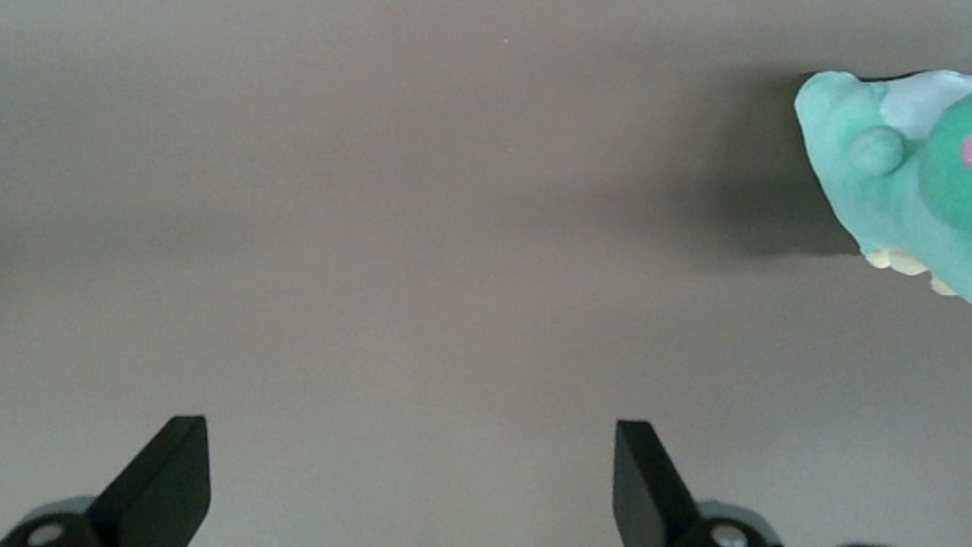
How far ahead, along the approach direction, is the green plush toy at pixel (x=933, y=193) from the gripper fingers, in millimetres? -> 160 mm
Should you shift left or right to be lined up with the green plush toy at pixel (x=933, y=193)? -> Right
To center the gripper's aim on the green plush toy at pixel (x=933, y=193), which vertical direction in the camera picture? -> Up
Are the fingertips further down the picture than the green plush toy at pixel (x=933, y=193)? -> Yes
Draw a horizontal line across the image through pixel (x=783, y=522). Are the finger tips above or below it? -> Above
